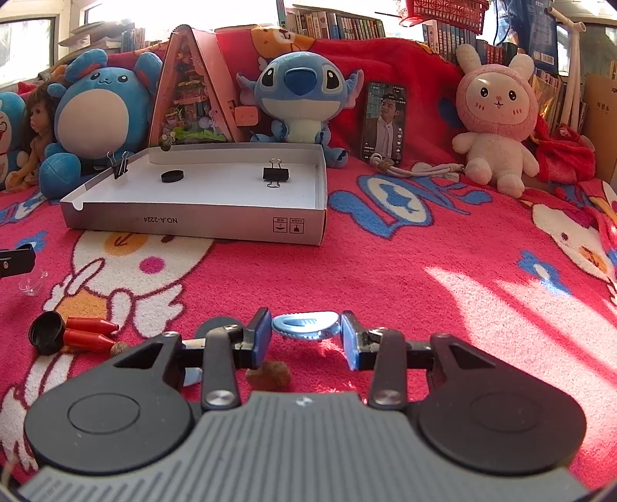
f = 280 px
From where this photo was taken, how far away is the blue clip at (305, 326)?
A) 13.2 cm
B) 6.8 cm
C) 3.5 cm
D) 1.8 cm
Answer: A)
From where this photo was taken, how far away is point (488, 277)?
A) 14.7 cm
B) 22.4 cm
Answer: B)
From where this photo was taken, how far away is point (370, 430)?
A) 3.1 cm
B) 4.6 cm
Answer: B)
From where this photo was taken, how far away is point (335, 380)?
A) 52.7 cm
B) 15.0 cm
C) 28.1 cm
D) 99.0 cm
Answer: B)
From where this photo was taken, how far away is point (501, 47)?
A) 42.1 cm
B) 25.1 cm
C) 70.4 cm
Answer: A)
